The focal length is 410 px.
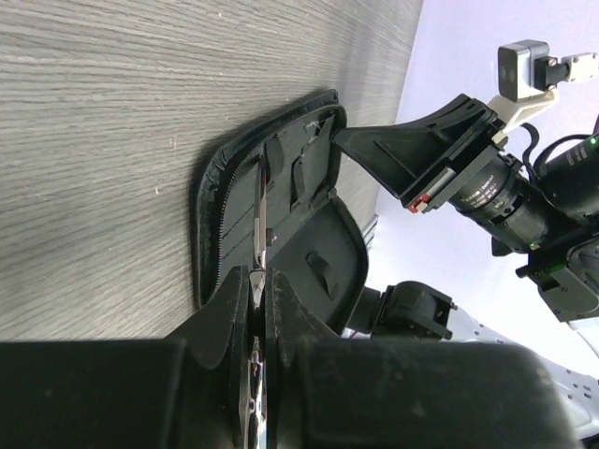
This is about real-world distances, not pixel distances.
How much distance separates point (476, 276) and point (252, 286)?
2.487 feet

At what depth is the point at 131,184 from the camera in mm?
157

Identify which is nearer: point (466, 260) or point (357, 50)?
point (357, 50)

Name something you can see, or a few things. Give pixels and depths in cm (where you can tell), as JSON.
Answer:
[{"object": "blade", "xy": [260, 215]}, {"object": "case", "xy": [314, 253], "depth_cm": 34.3}]

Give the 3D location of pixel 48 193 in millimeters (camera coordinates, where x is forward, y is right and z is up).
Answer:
(122, -81, 10)

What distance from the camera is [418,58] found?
0.719 m

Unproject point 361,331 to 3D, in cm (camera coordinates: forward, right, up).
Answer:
(54.4, 8.1, -14.1)

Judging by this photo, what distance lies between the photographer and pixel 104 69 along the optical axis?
130 millimetres

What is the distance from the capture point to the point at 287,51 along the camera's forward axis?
10.15 inches

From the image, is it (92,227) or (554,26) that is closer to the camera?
(92,227)

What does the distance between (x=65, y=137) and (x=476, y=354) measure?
13.1 cm

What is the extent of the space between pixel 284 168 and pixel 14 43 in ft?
0.637

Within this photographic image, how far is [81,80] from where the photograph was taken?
0.123 m

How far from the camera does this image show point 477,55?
693mm

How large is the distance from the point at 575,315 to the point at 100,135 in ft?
1.421

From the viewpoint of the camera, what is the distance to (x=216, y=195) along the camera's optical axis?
0.687 feet

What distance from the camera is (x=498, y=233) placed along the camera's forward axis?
39.2 cm

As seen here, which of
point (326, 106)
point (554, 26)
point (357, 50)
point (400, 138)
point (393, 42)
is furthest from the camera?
point (554, 26)
